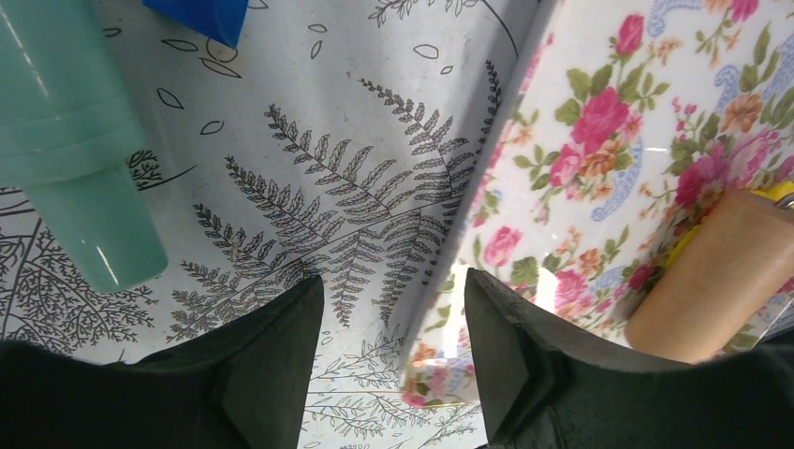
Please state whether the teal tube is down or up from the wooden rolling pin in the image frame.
up
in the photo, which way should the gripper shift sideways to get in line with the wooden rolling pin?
right
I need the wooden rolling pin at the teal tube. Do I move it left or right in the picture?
left
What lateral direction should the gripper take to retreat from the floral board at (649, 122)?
left
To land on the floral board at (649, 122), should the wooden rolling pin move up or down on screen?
up
